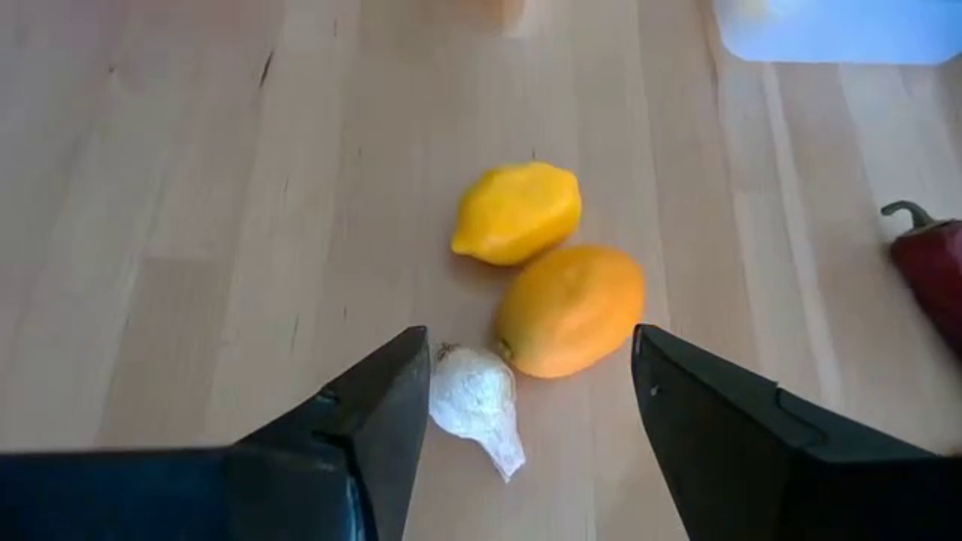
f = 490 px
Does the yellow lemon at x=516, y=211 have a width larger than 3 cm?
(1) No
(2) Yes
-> (2)
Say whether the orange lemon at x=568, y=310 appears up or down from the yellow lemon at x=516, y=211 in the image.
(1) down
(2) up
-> (1)
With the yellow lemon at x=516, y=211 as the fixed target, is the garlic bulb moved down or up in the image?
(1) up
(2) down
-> (1)
